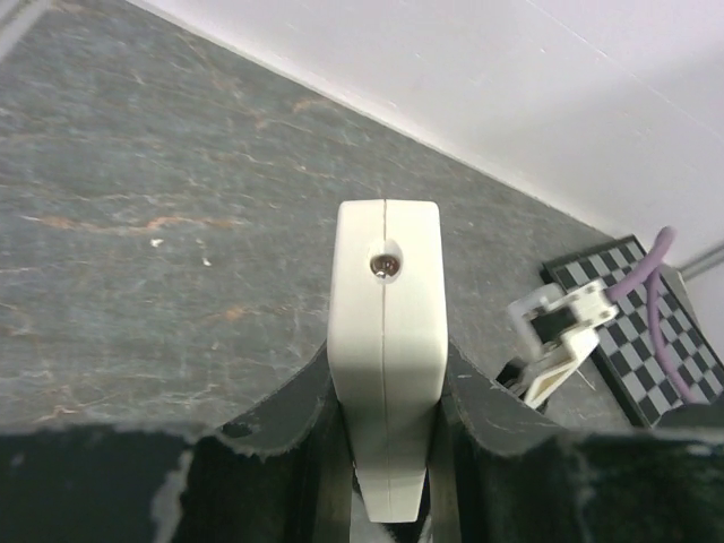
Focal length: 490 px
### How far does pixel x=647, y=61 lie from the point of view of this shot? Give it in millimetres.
about 638 millimetres

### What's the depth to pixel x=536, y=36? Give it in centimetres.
about 62.6 centimetres

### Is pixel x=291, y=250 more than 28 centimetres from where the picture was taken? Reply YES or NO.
YES

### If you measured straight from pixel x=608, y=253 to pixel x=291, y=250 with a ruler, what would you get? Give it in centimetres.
about 56.1 centimetres

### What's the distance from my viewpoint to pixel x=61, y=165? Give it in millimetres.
about 461 millimetres

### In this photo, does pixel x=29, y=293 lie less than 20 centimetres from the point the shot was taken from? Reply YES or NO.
NO

